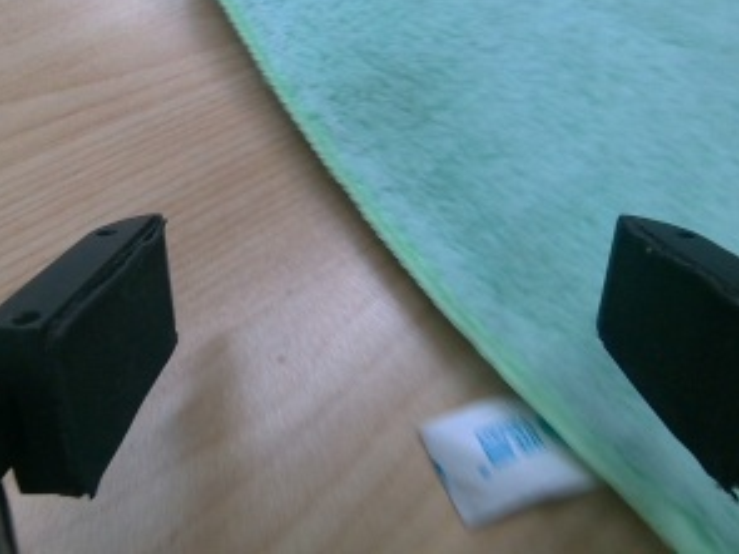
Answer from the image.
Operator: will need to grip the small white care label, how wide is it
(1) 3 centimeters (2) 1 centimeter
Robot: 1
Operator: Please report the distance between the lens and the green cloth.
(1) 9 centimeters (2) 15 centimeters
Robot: 2
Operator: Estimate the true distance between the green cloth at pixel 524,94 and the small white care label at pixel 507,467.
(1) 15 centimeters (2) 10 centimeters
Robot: 2
